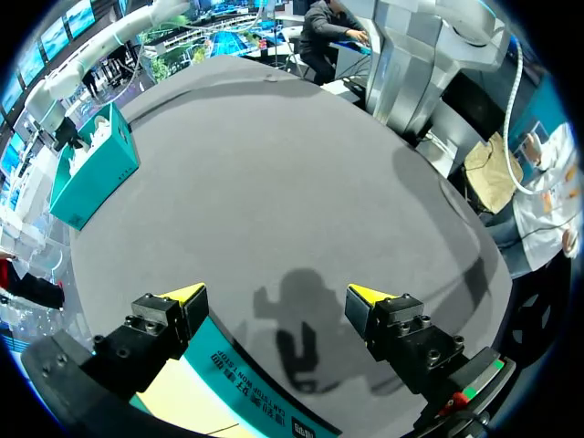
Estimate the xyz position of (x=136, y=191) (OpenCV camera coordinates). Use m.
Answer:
(-0.374, -0.068, 0.374)

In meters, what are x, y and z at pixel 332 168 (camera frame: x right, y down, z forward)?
(0.098, -0.105, 0.388)

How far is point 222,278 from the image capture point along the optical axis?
0.301 meters

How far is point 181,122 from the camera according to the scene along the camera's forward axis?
0.468 meters

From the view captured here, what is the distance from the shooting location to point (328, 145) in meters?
0.414

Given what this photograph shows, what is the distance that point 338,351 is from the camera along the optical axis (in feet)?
0.822

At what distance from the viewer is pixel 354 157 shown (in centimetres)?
40.1

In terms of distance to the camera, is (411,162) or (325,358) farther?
(411,162)

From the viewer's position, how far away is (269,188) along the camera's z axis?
1.211 feet

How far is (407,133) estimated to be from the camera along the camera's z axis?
71.8 cm

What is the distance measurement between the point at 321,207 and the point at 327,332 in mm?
220

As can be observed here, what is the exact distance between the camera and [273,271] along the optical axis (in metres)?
0.307

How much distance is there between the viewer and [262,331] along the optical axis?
0.267 m

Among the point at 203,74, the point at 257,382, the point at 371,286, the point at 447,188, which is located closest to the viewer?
the point at 257,382

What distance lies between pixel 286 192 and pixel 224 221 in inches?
5.13

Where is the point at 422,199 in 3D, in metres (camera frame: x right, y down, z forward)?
(0.310, -0.043, 0.359)

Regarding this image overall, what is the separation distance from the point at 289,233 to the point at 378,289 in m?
0.186

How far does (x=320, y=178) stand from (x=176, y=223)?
30.3 cm

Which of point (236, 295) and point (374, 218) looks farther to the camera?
point (374, 218)

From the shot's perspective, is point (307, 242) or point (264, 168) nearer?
point (307, 242)

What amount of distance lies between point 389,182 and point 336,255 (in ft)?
0.676

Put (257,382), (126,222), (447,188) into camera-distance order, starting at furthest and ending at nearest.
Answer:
(447,188) → (126,222) → (257,382)

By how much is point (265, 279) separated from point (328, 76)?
1517mm
